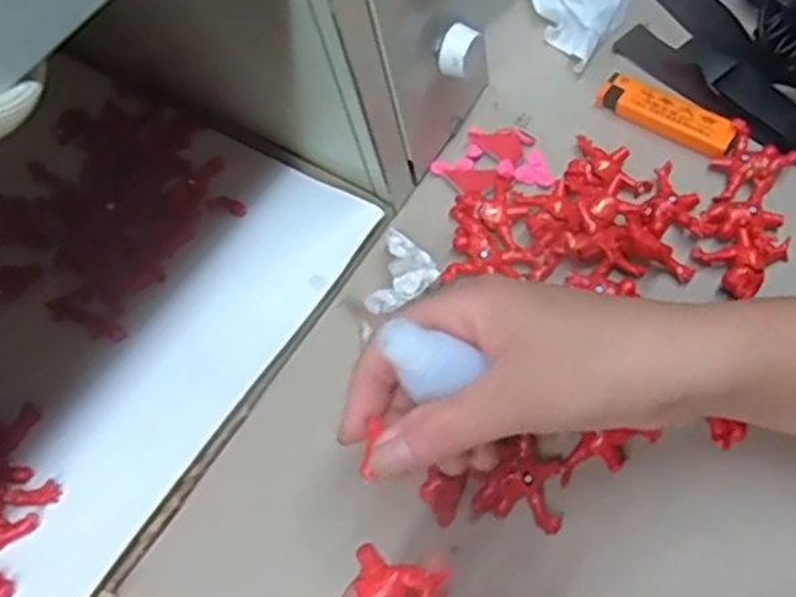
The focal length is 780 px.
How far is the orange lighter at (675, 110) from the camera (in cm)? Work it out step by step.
Endpoints: (602, 85), (732, 145)
Physical size ≈ 8.0 cm
Size in pixels = √((732 - 602)² + (145 - 85)²) = 143 px
Distance from the camera = focal length · physical size / size in pixels = 780 · 8.0 / 143 = 43.6 cm
